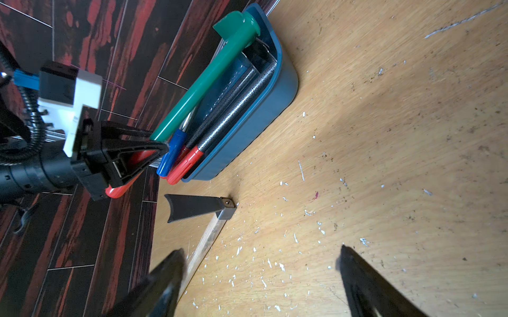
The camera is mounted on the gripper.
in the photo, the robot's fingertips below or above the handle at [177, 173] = Below
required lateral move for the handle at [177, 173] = Left
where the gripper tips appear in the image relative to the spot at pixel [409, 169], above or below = Below
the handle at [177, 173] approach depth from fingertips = 28 centimeters
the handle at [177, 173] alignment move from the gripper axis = Left by 19 centimeters and down by 12 centimeters
